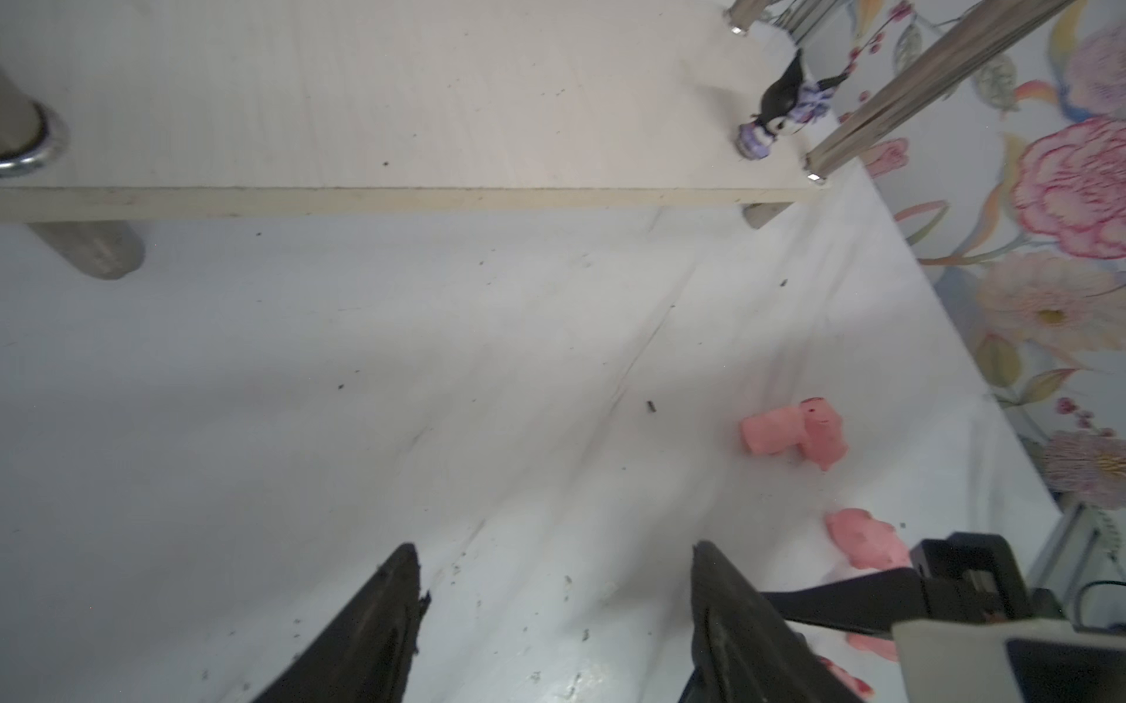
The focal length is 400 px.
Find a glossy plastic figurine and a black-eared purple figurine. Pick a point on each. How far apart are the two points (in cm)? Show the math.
Glossy plastic figurine: pixel (807, 423), depth ≈ 30.0 cm
Black-eared purple figurine: pixel (795, 98), depth ≈ 25.5 cm
Offset across the image ≈ 20.8 cm
Depth offset = 30.0 - 25.5 = 4.5 cm
Straight-line distance = √(offset across the image² + depth offset²) = √(20.8² + 4.5²) = 21.3 cm
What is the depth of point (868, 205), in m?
0.528
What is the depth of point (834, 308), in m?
0.408
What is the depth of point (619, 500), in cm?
23.5
